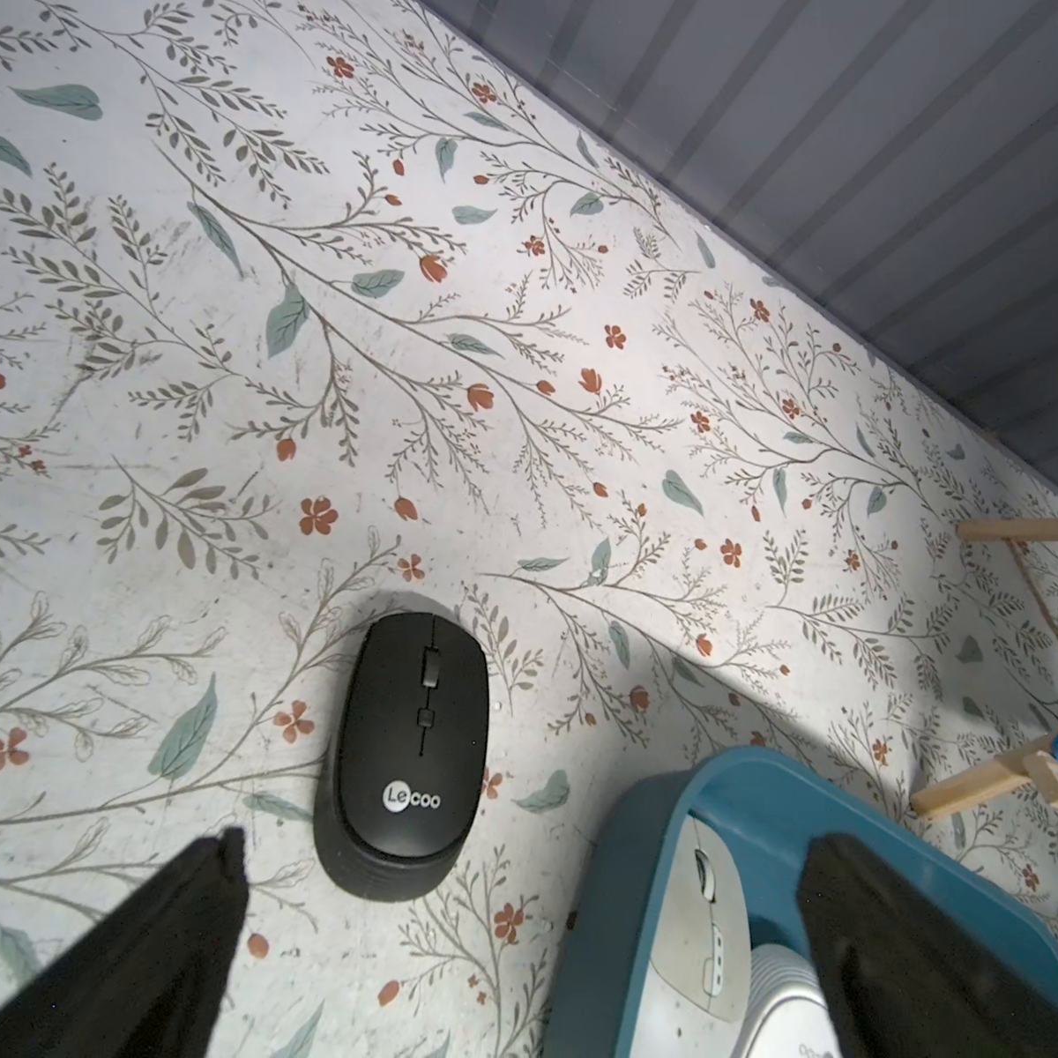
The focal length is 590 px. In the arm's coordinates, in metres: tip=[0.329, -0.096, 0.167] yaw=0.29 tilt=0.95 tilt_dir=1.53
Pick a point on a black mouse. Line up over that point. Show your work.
Black mouse: pixel (406, 755)
Where the gripper would land: (359, 830)
Error right in the picture ≈ 0.014 m
Error up in the picture ≈ 0.023 m
Picture right, in the arm's axes = (cos(yaw), sin(yaw)) = (cos(0.29), sin(0.29)) = (0.958, 0.286)
Picture up, in the arm's axes = (-sin(yaw), cos(yaw)) = (-0.286, 0.958)
Move = error right × picture right + error up × picture up = 0.014 × (0.958, 0.286) + 0.023 × (-0.286, 0.958) = (0.007, 0.026) m
Target = tip + move = (0.329, -0.096) + (0.007, 0.026) = (0.336, -0.070) m
Distance to move = √(0.007² + 0.026²) = 0.027 m
Lined up before the move (within 0.02 m)? 0.027 ≥ 0.02, so no
